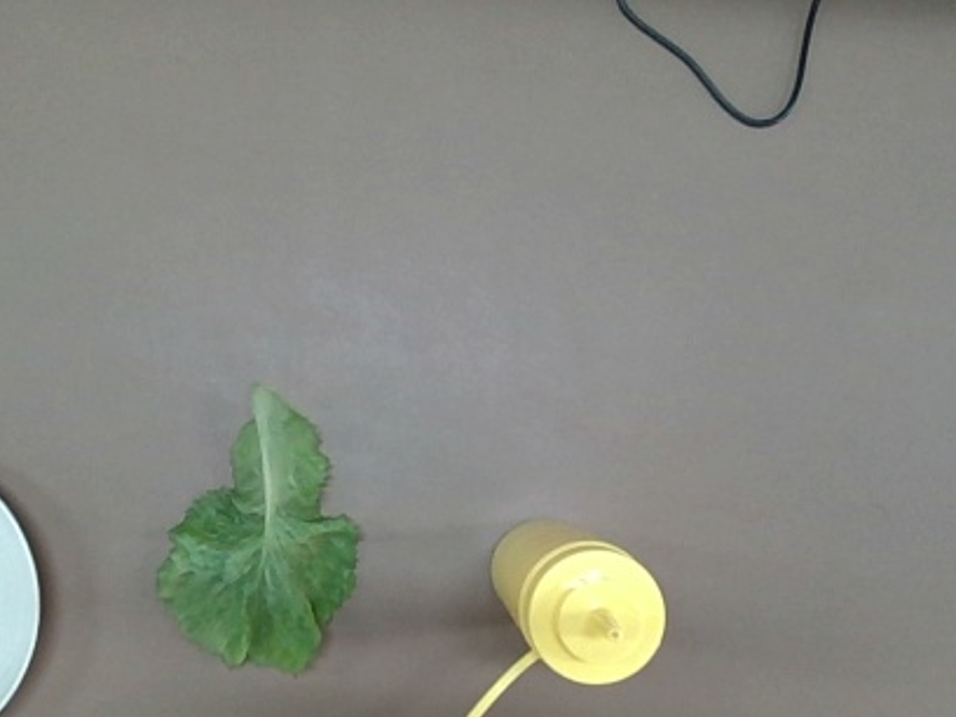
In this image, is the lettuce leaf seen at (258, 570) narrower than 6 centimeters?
Nope
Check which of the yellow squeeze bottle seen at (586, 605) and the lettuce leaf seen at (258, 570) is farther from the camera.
The lettuce leaf is the farther one.
